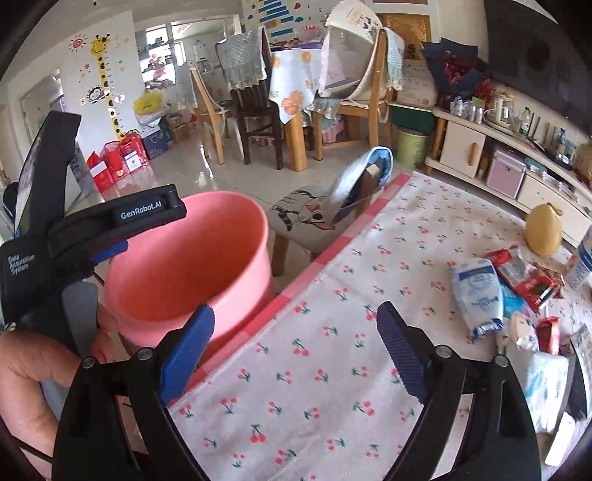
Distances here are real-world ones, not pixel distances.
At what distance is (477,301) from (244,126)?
1.62 meters

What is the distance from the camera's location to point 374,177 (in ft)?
1.45

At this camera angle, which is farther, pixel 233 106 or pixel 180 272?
pixel 233 106

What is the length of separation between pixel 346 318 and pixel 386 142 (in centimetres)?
163.6

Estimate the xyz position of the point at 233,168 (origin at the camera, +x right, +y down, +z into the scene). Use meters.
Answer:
(-0.485, -0.577, 1.607)

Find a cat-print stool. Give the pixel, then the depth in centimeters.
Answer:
(303, 218), 62.5 centimeters

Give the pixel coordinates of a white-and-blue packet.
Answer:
(477, 296)

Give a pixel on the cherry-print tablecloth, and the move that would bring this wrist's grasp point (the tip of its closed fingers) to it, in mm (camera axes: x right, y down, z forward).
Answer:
(333, 352), offset (30, 57, 53)

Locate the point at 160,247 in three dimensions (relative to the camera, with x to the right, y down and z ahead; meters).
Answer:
(-0.206, 0.004, 0.300)

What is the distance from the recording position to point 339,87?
1029 millimetres

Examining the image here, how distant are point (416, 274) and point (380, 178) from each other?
0.33 metres

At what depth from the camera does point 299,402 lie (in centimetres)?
15.2

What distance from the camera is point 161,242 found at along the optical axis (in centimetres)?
29.9

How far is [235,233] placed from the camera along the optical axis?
31.9cm

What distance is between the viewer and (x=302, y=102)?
3.545 ft

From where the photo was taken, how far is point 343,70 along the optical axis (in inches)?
39.48

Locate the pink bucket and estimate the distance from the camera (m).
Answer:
[207,266], 0.358 m

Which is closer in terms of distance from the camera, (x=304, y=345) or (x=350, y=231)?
(x=304, y=345)

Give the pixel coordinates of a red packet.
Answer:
(533, 281)

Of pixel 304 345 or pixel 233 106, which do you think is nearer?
pixel 304 345

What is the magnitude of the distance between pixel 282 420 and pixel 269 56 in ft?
4.46

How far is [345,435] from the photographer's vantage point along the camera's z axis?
127mm
